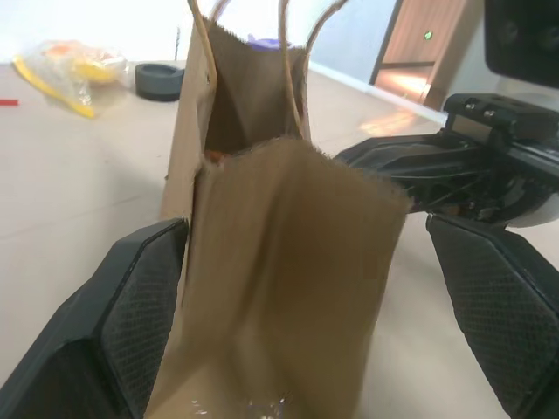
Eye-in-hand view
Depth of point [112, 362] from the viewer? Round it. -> 6 centimetres
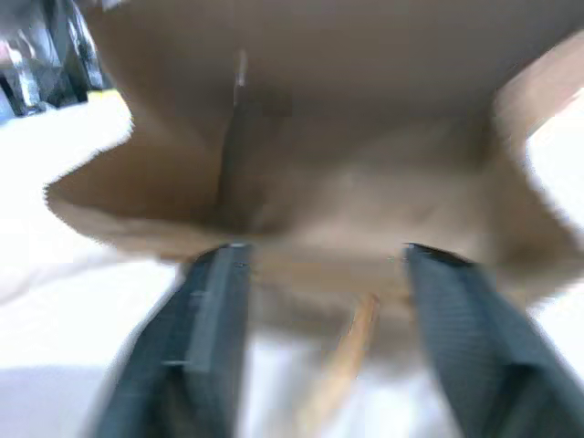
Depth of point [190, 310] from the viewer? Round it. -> 7 centimetres
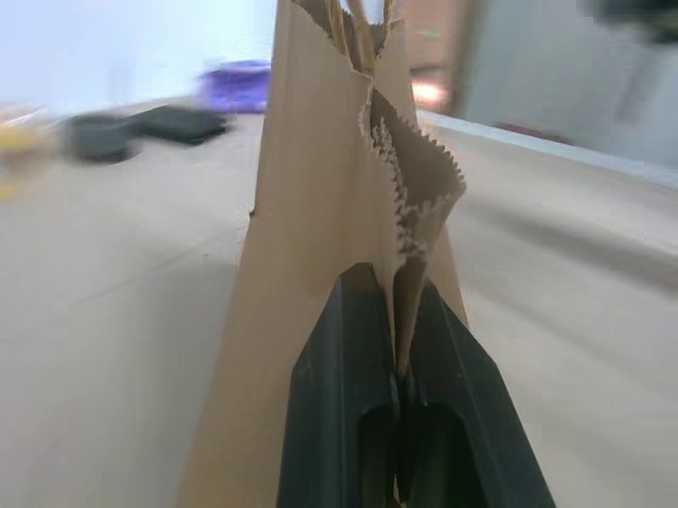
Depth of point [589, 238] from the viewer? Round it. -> 39 centimetres
